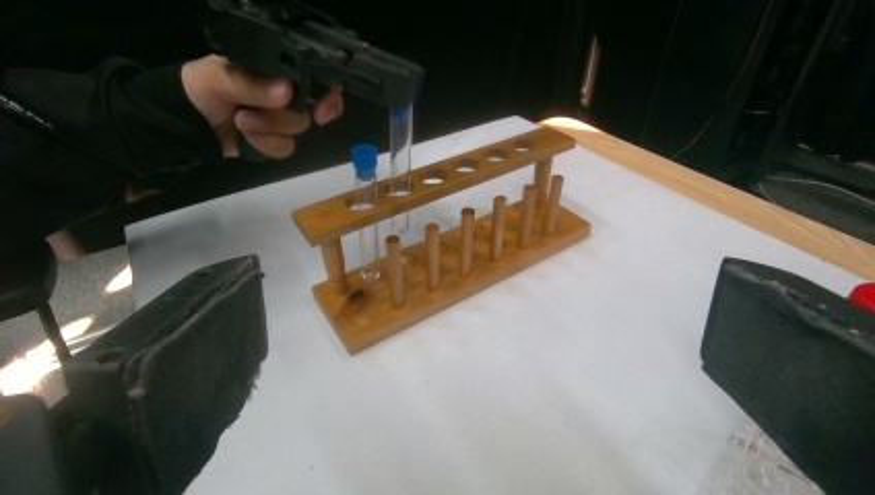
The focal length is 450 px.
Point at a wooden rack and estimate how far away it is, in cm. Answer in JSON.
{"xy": [438, 271], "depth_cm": 32.7}
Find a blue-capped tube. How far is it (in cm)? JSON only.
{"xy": [362, 149], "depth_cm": 27.9}
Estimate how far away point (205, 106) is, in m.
0.305
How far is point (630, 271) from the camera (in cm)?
37.1
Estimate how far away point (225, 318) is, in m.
0.074
